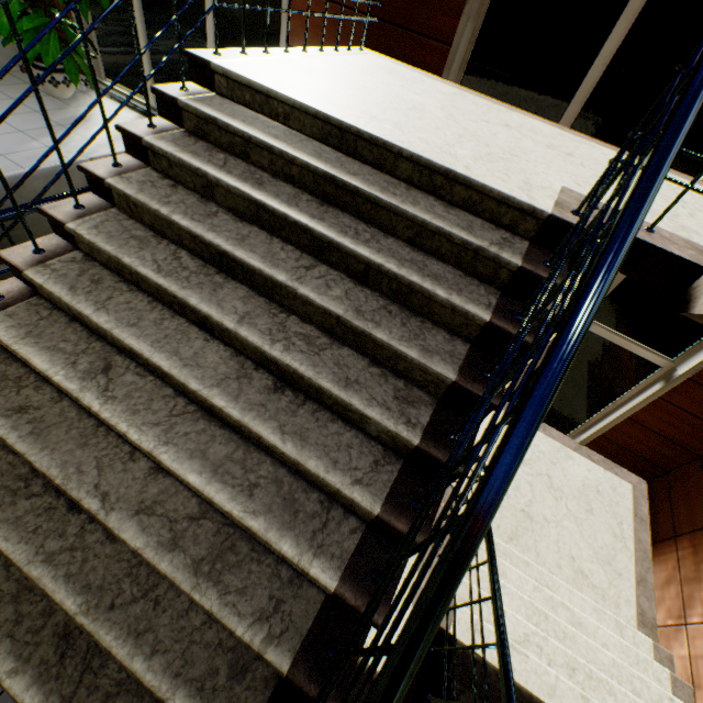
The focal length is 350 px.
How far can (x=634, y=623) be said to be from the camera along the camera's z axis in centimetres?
392

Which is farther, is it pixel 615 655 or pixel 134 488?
pixel 615 655

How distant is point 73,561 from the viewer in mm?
1577

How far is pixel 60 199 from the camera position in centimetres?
224

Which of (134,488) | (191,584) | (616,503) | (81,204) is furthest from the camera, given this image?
(616,503)

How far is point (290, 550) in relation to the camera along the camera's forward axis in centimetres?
148

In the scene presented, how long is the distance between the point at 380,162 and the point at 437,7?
259 centimetres

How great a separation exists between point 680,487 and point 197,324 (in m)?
6.18

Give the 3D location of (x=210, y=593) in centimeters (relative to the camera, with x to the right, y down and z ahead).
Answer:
(-59, 101, 147)

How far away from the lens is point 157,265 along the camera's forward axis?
193cm

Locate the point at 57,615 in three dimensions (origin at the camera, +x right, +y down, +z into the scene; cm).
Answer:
(-132, 119, 158)

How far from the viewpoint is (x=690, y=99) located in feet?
3.34

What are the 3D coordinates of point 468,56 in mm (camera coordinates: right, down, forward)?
(1191, -3002, 3578)

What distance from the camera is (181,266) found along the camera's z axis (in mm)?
1964

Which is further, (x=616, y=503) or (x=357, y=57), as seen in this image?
(x=616, y=503)

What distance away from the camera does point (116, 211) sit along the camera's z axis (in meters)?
2.16

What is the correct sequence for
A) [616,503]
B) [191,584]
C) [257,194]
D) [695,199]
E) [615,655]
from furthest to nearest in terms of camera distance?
[616,503], [615,655], [695,199], [257,194], [191,584]

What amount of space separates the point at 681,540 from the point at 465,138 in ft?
17.2

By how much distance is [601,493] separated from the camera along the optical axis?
16.2 feet

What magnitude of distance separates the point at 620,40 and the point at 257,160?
10.9 ft

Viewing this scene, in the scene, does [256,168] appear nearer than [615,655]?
Yes

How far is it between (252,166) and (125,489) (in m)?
1.92

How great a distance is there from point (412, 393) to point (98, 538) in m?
1.64
